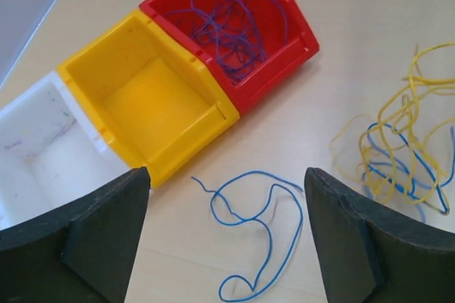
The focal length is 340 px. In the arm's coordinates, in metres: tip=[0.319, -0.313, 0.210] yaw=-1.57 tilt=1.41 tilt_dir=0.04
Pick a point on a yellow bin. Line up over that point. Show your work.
Yellow bin: pixel (155, 104)
Spot straight below the gripper: (283, 254)
Offset right in the picture: about -0.147 m
Offset up in the picture: about 0.186 m
Picture right, in the arm's axes = (cos(yaw), sin(yaw)) = (cos(-1.57), sin(-1.57)) = (0.001, -1.000)
Picture up, in the arm's axes = (-sin(yaw), cos(yaw)) = (1.000, 0.001)
Move = offset right * picture right + offset up * picture up = -0.147 * (0.001, -1.000) + 0.186 * (1.000, 0.001) = (0.186, 0.147) m
Goal = tip + move = (0.319, -0.313) + (0.186, 0.147) = (0.505, -0.166) m
Length of the move = sqrt(0.186^2 + 0.147^2) = 0.237 m
Already lined up (within 0.02 m)? 0.237 >= 0.02, so no
